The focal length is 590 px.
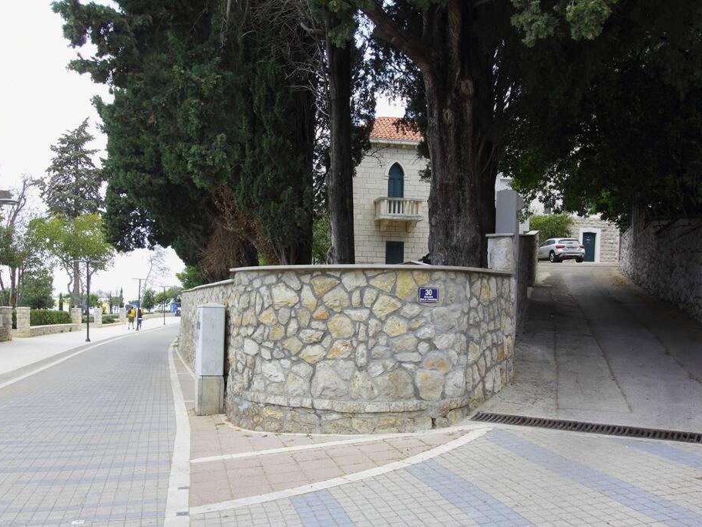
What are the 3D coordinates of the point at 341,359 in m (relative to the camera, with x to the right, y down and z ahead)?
(-0.10, 1.08, 6.63)

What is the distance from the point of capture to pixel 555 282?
19.6m

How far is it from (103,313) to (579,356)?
210ft

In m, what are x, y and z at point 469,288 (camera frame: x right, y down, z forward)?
(1.39, 0.30, 7.00)

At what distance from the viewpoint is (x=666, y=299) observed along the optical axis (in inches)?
576

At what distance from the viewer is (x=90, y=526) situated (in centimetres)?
433

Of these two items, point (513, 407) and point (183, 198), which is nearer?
point (513, 407)

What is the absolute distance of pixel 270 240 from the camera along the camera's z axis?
50.6ft

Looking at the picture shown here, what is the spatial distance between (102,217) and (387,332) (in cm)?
1991

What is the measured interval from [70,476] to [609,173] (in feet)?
45.6

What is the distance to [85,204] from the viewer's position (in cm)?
4851

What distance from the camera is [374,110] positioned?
16128mm

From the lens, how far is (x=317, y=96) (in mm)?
14055

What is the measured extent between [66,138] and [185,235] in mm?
37938

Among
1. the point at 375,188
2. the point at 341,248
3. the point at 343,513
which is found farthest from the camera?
the point at 375,188

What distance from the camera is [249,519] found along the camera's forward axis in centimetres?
441

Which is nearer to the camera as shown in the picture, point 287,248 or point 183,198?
point 287,248

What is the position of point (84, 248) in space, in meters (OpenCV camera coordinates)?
(-18.44, -1.01, 40.53)

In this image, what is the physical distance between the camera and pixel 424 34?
10.2 metres

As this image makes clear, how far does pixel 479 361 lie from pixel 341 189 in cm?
698

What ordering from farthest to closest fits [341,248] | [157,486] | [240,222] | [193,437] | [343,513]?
[240,222], [341,248], [193,437], [157,486], [343,513]

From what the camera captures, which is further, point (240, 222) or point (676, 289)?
point (240, 222)

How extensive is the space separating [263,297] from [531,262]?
12.0 metres
